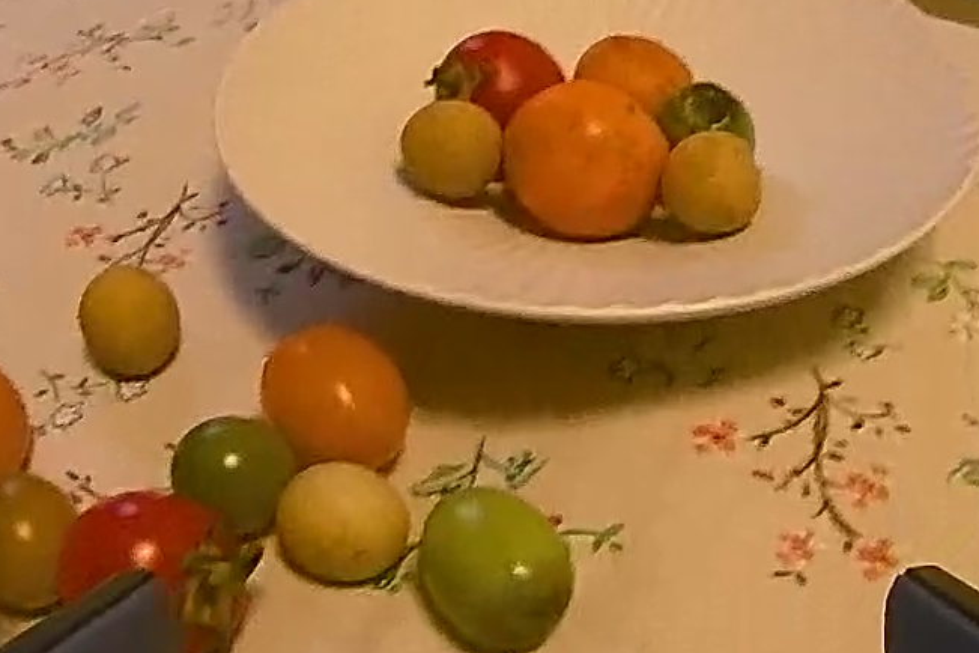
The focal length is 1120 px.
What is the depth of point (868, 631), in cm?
21.0
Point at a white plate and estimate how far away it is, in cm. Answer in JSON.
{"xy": [868, 140], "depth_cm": 30.0}
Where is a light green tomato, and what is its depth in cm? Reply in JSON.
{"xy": [492, 569], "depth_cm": 20.4}
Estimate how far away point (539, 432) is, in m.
0.256
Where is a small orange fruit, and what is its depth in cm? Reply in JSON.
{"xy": [584, 155], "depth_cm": 28.0}
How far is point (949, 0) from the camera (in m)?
1.156
